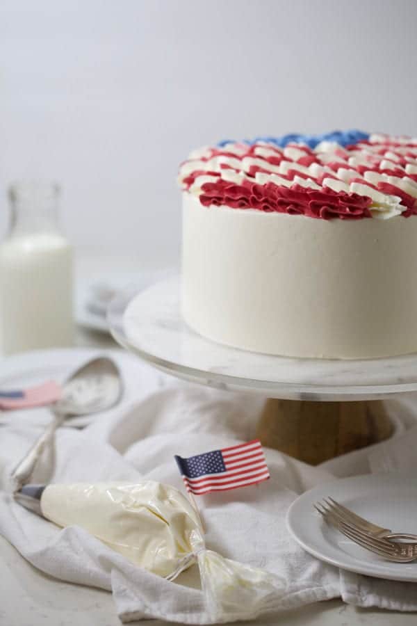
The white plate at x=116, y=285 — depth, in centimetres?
Somewhere near 122.8 centimetres.
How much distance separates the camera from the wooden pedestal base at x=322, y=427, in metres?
It's roughly 0.881 metres from the lens.
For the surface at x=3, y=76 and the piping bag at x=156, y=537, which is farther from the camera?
The surface at x=3, y=76 is more distant.
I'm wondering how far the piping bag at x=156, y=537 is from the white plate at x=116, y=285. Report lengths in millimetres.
They're about 495 millimetres apart.
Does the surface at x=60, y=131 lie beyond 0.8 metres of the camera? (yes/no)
yes
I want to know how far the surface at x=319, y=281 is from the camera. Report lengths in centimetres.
It's 81.9 centimetres away.
